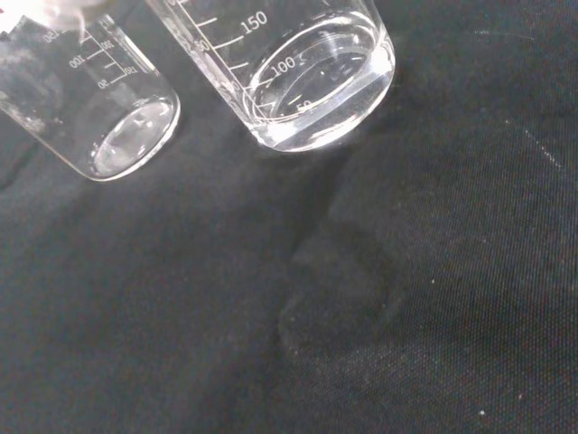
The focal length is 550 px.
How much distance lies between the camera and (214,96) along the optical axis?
26.7cm

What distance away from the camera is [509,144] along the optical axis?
15.9cm

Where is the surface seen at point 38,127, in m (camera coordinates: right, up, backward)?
(-0.111, 0.040, -0.245)

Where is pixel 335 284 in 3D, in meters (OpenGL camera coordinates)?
(0.013, -0.019, -0.160)

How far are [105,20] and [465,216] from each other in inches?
7.20

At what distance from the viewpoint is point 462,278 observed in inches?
5.52

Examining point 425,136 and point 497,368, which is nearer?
point 497,368

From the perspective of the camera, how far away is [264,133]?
20.5 cm

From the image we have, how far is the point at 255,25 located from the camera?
0.17 meters

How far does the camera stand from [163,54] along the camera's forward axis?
0.33m

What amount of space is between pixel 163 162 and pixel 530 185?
16.3 centimetres

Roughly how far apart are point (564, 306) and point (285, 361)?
2.81 inches

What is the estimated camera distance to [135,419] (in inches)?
6.62

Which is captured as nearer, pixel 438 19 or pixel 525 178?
pixel 525 178

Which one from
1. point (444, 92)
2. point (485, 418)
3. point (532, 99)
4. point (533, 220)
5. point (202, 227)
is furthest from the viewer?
point (202, 227)

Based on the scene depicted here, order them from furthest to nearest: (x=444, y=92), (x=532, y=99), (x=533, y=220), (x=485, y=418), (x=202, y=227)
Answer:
(x=202, y=227) > (x=444, y=92) > (x=532, y=99) > (x=533, y=220) > (x=485, y=418)

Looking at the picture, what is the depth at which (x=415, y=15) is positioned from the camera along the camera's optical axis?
222 millimetres

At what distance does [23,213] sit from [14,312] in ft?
0.24

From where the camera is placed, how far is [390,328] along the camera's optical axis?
5.59 inches

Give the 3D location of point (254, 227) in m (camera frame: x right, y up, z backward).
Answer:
(-0.013, -0.003, -0.193)

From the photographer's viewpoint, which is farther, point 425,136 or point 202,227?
point 202,227

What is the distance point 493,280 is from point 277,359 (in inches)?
2.41
